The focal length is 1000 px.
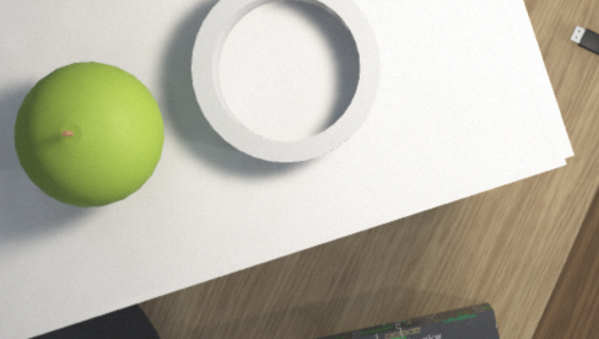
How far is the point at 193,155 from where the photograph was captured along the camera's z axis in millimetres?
537

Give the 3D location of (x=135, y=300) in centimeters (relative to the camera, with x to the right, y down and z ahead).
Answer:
(-8.7, 7.0, 54.1)

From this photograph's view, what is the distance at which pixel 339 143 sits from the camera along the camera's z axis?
508 mm

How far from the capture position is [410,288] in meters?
0.935

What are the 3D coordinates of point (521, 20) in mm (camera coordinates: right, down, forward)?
(118, -79, 524)

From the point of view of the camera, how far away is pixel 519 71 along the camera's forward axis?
1.723ft

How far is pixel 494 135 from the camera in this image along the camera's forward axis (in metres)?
0.527

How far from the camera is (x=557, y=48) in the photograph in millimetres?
921

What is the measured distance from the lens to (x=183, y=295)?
0.949m

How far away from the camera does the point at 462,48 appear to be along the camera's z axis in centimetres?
52.7

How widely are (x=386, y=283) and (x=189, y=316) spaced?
18.7 cm

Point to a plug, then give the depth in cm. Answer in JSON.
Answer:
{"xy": [595, 43], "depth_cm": 91.0}
